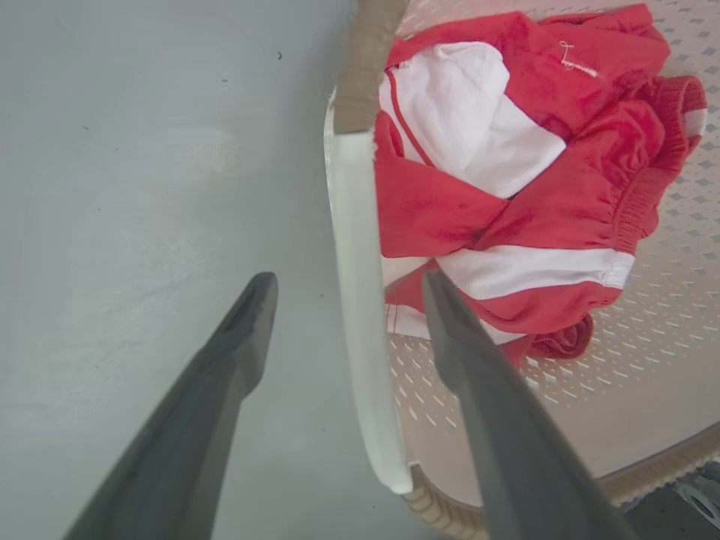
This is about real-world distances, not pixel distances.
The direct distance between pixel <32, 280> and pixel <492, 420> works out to 32 centimeters.
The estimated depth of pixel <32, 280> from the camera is 25 centimeters.
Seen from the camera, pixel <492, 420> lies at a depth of 6 centimeters.
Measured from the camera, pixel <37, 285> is 25 centimeters away.
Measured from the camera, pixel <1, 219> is 24 centimeters away.
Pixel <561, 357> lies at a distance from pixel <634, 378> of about 5 centimeters.
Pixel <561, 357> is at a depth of 26 centimeters.
